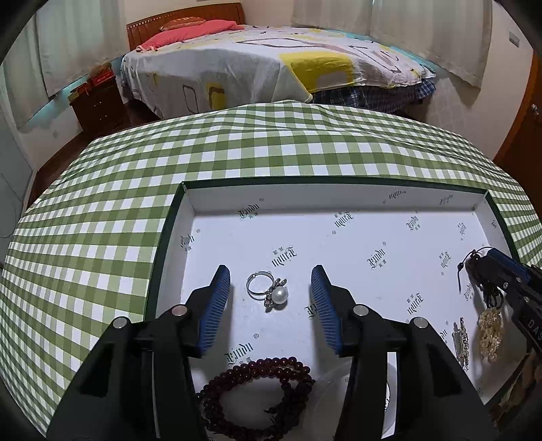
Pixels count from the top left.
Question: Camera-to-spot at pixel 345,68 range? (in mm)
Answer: 364

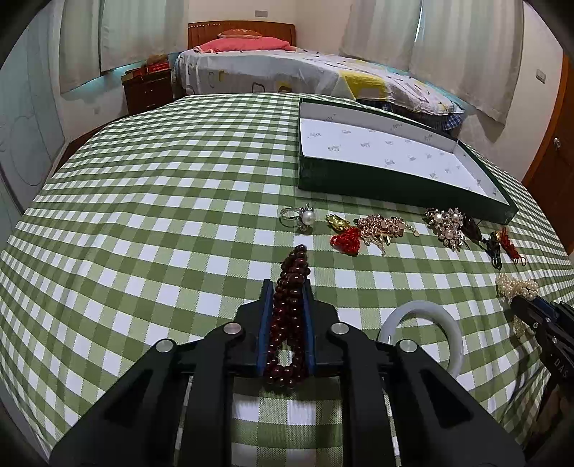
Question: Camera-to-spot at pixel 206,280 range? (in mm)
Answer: 133

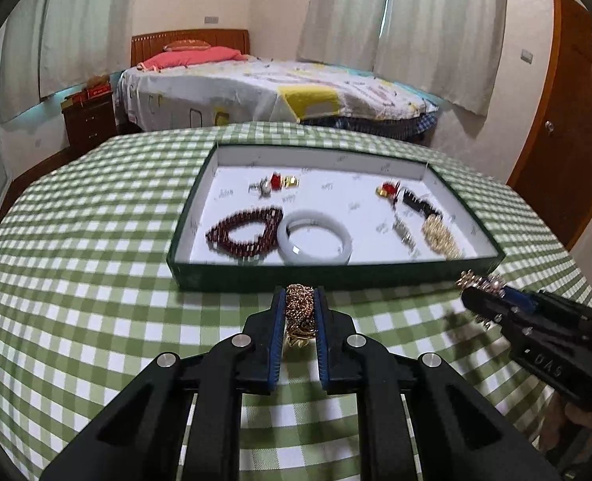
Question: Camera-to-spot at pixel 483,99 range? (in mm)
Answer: 1009

